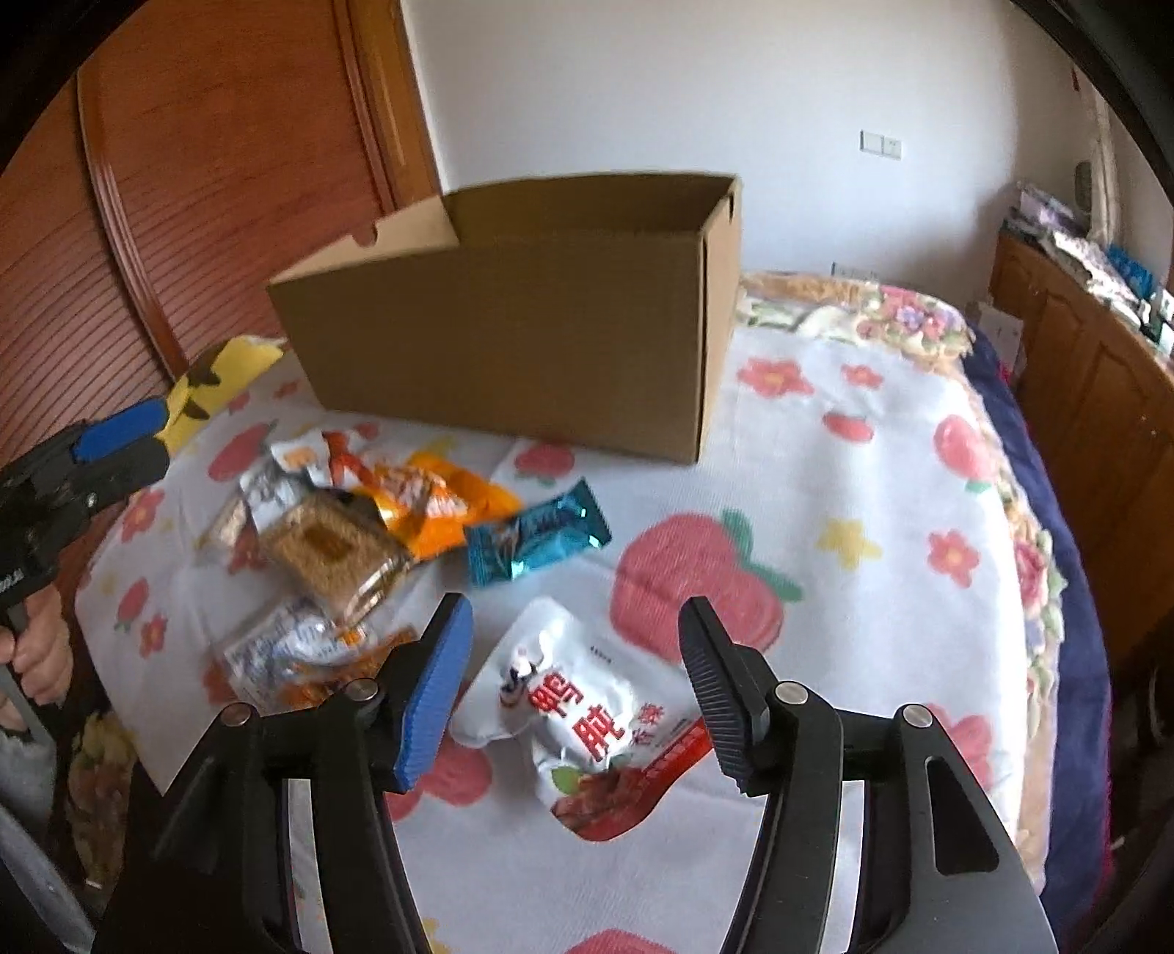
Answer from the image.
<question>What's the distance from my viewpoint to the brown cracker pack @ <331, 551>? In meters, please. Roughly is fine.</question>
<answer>0.20</answer>
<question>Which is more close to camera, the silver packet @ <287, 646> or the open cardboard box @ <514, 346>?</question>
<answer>silver packet</answer>
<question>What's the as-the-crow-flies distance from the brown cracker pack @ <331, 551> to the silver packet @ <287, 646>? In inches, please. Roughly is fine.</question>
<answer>2</answer>
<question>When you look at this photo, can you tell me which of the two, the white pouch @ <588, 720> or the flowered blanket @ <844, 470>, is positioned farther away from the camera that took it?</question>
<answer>flowered blanket</answer>
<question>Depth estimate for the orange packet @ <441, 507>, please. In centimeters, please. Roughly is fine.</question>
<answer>21</answer>
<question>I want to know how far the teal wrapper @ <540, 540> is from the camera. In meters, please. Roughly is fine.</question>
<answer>0.20</answer>
